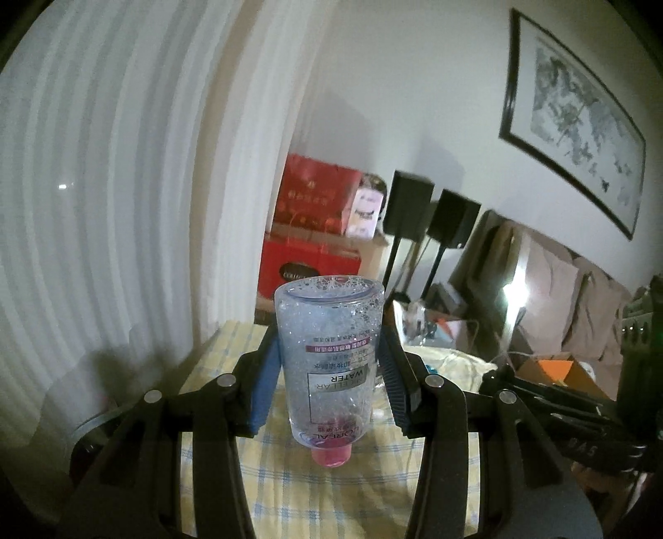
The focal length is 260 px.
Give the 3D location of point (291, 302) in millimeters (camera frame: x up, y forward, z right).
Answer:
(-14, 97, -15)

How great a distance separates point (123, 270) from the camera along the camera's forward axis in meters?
0.294

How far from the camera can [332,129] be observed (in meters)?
1.004

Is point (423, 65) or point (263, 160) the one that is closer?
point (263, 160)

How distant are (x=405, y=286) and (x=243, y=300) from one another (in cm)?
89.0

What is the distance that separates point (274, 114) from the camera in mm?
454

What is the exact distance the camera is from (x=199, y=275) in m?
0.379

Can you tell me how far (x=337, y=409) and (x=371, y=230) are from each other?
0.750 metres

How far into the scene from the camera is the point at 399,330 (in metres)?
0.742

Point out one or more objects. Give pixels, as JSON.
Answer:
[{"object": "clear micellar water bottle", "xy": [329, 360]}, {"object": "yellow checked table", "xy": [290, 489]}]

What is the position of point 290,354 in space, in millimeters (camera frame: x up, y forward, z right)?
(-36, 99, -16)

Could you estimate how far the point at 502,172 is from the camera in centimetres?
98.2

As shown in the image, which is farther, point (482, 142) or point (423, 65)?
point (482, 142)

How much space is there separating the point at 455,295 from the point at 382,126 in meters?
0.822

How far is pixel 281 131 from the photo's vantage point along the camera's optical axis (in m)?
0.507

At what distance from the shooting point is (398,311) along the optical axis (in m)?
0.821

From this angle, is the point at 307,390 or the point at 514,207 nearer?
the point at 307,390

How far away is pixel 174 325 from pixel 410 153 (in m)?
1.084
